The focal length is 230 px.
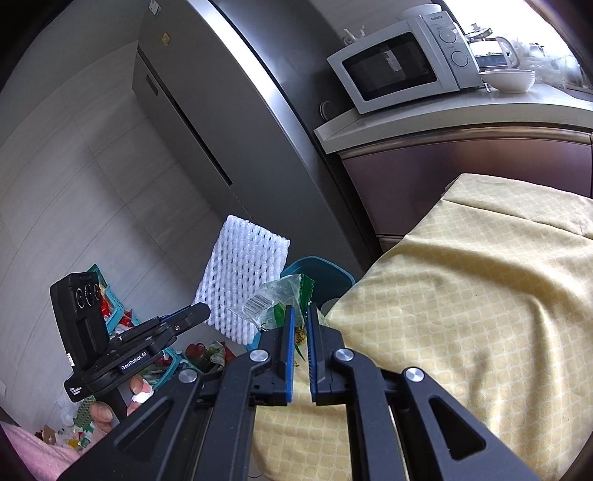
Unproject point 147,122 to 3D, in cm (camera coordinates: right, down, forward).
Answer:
(-93.3, -83.5, 99.7)

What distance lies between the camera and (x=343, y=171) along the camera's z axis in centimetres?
69.1

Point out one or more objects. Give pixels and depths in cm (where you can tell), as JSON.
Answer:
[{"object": "blue bin", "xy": [326, 272], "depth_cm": 41.0}, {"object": "yellow tablecloth", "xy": [482, 296], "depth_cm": 14.6}, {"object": "foam net", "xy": [245, 276]}, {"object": "teal basket", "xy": [115, 307], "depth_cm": 84.9}]

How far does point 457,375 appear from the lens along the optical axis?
0.382 feet

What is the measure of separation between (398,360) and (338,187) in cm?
61.6

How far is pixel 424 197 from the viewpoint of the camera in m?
0.53

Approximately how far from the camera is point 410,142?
0.44 meters

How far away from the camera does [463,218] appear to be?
0.22 m

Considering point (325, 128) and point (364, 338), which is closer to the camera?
point (364, 338)

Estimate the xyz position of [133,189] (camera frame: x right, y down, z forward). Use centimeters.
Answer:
(-96.7, -39.4, 103.7)

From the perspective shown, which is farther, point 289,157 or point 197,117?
point 197,117

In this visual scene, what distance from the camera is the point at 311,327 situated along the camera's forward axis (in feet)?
0.32

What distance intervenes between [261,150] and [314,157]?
0.581ft

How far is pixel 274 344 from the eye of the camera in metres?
0.09

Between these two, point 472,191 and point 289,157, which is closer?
point 472,191

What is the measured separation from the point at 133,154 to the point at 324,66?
1.15 m

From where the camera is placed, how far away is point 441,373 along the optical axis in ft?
0.41

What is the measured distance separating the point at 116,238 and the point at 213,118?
2.964 ft
